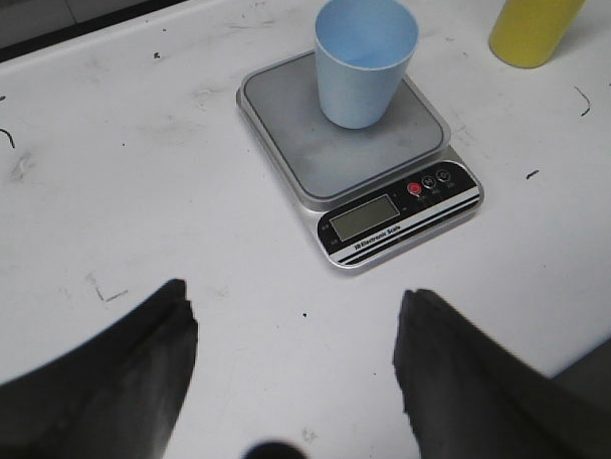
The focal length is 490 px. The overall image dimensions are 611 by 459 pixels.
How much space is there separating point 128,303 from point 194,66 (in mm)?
241

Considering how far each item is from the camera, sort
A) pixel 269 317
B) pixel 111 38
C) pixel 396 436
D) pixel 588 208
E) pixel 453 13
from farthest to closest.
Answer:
pixel 453 13, pixel 111 38, pixel 588 208, pixel 269 317, pixel 396 436

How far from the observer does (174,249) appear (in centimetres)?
39.8

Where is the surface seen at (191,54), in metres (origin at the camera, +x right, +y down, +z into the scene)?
(-0.114, -0.175, 0.489)

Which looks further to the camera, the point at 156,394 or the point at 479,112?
the point at 479,112

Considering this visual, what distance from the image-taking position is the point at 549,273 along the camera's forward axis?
1.315ft

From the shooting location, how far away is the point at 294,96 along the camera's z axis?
0.42 m

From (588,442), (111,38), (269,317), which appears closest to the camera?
(588,442)

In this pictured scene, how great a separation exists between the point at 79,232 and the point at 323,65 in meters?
0.23

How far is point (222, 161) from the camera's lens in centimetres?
43.6

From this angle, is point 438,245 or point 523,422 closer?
point 523,422

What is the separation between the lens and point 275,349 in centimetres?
36.7

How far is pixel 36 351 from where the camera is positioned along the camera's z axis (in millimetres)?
360

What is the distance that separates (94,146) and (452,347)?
16.42 inches

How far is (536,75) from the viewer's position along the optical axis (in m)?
0.49

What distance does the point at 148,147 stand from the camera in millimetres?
440

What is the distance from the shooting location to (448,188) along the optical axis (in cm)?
40.8

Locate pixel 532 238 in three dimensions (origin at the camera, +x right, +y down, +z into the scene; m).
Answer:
(0.189, 0.007, 0.414)

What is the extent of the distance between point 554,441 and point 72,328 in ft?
1.21

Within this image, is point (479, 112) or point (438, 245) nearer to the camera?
point (438, 245)

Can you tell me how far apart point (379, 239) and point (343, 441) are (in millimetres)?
146

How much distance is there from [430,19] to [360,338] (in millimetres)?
354

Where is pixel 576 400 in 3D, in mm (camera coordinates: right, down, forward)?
(40, 25, 75)
